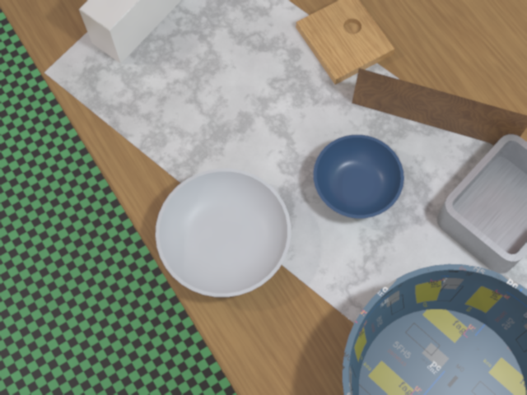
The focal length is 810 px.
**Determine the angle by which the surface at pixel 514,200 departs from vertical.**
Approximately 90°.

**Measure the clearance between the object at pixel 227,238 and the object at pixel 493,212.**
Approximately 5 inches.

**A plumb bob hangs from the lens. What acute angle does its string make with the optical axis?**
Approximately 21°.

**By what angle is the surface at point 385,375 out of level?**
Approximately 0°.

